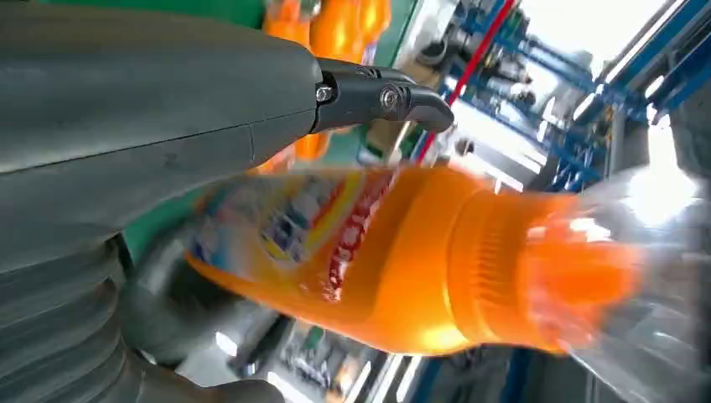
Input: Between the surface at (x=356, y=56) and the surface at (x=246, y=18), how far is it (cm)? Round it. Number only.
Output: 20
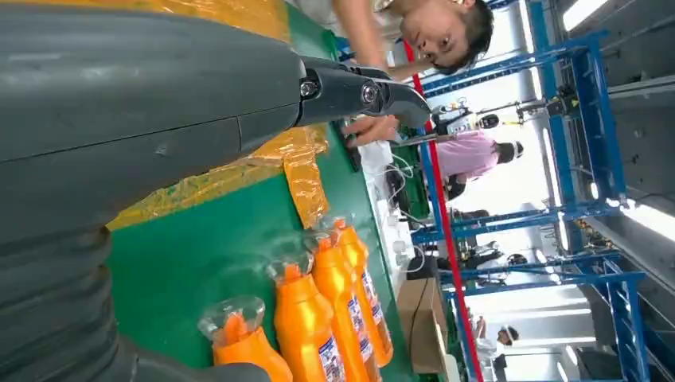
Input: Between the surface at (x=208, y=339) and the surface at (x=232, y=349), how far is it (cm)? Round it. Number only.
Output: 3
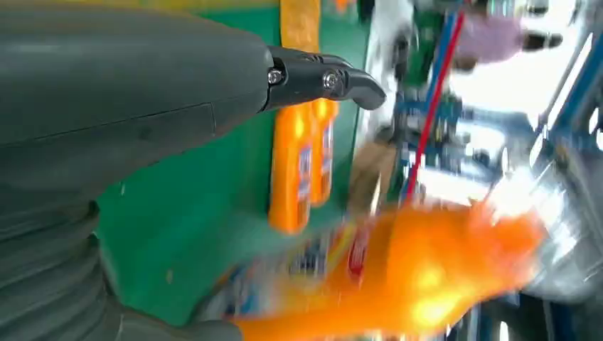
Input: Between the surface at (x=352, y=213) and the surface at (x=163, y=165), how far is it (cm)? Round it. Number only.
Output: 80
